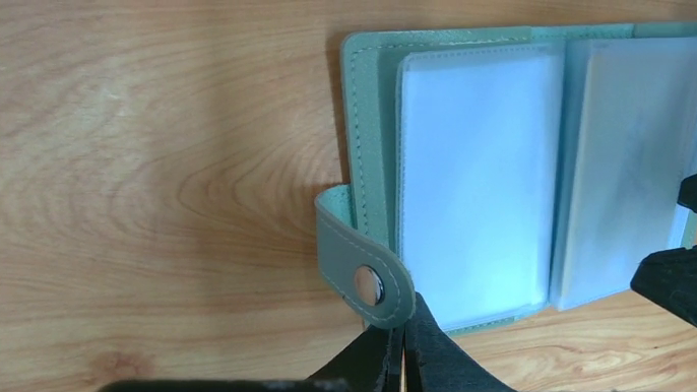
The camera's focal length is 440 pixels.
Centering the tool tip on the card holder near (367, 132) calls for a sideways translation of 1 centimetre left.
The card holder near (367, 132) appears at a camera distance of 13 centimetres.
